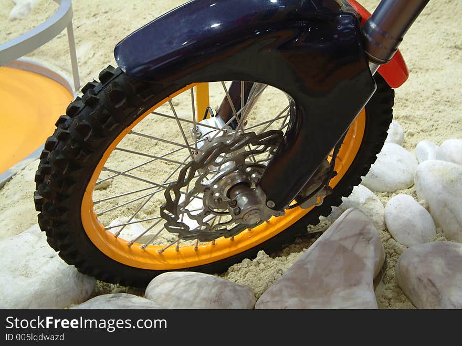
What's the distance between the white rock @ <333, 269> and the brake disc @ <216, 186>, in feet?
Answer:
0.9 feet
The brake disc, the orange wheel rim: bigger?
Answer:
The orange wheel rim wins.
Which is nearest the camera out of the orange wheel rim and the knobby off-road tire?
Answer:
The closer one is the knobby off-road tire.
